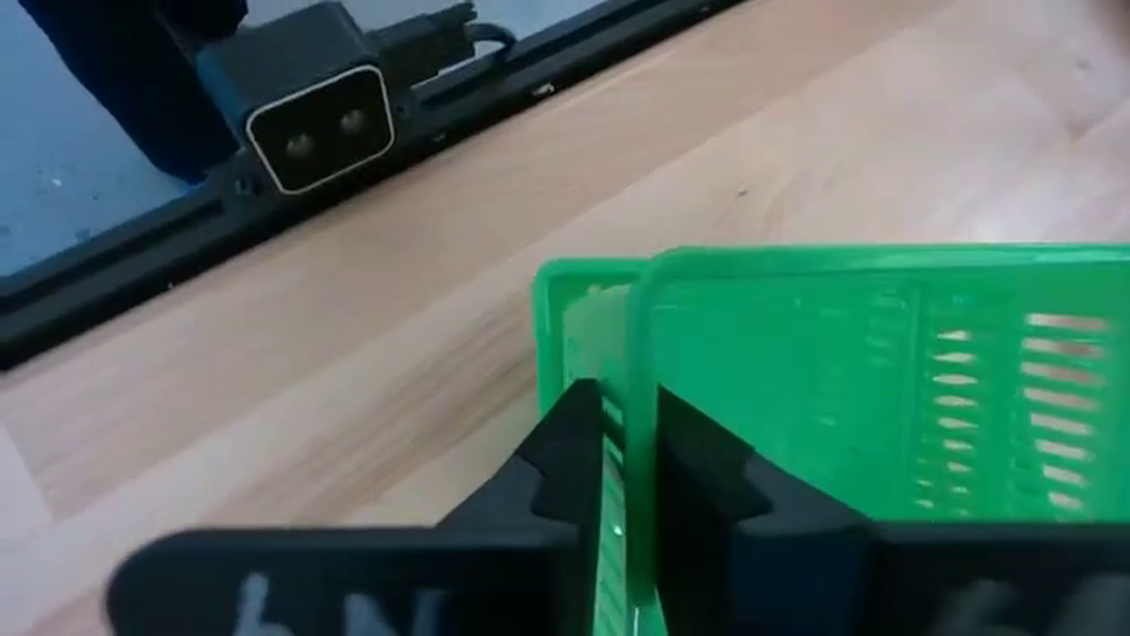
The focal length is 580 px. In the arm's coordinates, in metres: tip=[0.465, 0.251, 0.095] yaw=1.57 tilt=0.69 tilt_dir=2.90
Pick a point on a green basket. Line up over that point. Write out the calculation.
Green basket: at (911, 370)
Where the gripper would land: (540, 453)
Error right in the picture: about 0.093 m
Error up in the picture: about 0.018 m
Picture right, in the arm's axes = (cos(yaw), sin(yaw)) = (cos(1.57), sin(1.57)) = (0.001, 1.000)
Picture up, in the arm's axes = (-sin(yaw), cos(yaw)) = (-1.000, 0.001)
Move = error right * picture right + error up * picture up = 0.093 * (0.001, 1.000) + 0.018 * (-1.000, 0.001) = (-0.018, 0.093) m
Target = tip + move = (0.465, 0.251) + (-0.018, 0.093) = (0.447, 0.344) m
Length of the move = sqrt((-0.018)^2 + 0.093^2) = 0.095 m
Lined up to begin with (within 0.02 m)? 0.095 >= 0.02, so no
